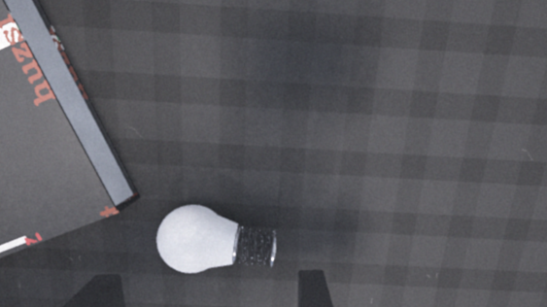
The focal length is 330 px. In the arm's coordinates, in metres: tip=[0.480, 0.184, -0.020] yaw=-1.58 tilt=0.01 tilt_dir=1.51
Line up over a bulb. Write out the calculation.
Bulb: pixel (210, 241)
Where the gripper would land: (220, 265)
Offset right in the picture: about -0.003 m
Offset up in the picture: about 0.013 m
Picture right, in the arm's axes = (cos(yaw), sin(yaw)) = (cos(-1.58), sin(-1.58)) = (-0.009, -1.000)
Picture up, in the arm's axes = (-sin(yaw), cos(yaw)) = (1.000, -0.009)
Move = offset right * picture right + offset up * picture up = -0.003 * (-0.009, -1.000) + 0.013 * (1.000, -0.009) = (0.013, 0.003) m
Goal = tip + move = (0.480, 0.184) + (0.013, 0.003) = (0.493, 0.187) m
Length of the move = sqrt(0.013^2 + 0.003^2) = 0.013 m
Lined up before the move (within 0.02 m)? 0.013 < 0.02, so yes
